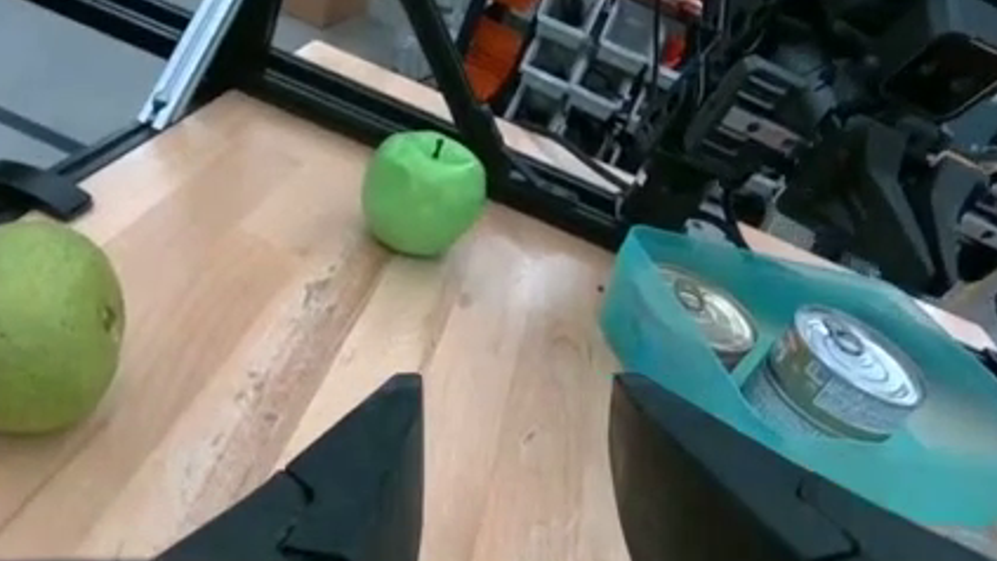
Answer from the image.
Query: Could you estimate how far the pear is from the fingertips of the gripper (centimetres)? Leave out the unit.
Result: 22.3
